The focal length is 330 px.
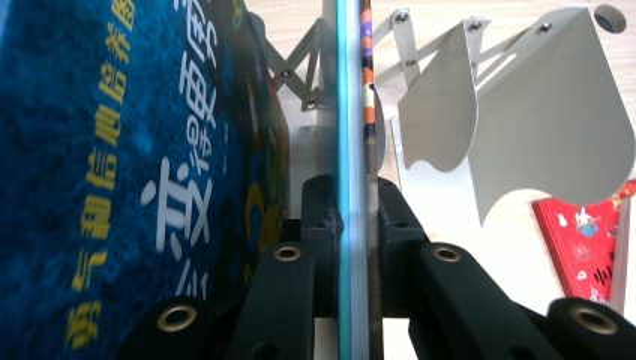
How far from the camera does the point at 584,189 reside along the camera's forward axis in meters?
0.236

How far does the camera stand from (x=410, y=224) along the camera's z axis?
0.080m

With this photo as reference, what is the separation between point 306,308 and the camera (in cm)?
5.6

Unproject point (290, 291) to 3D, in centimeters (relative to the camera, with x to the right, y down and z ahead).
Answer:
(-0.5, 2.1, 6.0)

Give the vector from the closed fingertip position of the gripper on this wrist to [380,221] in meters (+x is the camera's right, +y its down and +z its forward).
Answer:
(0.006, 0.003, -0.030)

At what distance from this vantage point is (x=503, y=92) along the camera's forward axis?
0.310 meters

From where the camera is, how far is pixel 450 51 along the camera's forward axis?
0.802ft

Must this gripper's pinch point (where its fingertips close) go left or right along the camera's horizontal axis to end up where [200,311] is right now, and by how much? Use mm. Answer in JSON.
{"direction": "left", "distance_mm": 31}

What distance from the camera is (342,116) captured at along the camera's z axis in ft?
0.293

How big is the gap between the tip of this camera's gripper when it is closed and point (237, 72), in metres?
0.100

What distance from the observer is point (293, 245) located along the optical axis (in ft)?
0.248

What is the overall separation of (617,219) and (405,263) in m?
0.430

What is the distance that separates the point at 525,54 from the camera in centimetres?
27.4

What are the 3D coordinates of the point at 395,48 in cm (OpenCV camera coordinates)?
(9.6, -16.3, 40.4)

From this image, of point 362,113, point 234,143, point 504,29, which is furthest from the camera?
point 504,29

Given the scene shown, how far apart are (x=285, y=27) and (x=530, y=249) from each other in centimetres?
38.0

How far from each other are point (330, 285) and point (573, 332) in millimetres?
46

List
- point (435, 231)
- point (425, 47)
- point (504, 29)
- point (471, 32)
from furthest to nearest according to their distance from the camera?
1. point (504, 29)
2. point (435, 231)
3. point (425, 47)
4. point (471, 32)

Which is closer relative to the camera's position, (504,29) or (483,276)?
(483,276)

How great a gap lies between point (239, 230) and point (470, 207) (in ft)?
0.946

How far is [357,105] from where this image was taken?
0.090 m

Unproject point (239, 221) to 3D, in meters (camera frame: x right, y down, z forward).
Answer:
(-0.038, 0.020, 0.159)

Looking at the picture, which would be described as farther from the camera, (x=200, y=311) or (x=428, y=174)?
(x=428, y=174)

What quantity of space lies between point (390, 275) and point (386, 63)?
362 mm

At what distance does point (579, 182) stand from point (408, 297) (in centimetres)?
23.6

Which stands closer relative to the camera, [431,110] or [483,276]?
[483,276]

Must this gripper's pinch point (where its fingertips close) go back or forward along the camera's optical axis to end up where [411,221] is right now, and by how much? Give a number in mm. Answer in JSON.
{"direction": "back", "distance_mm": 33}
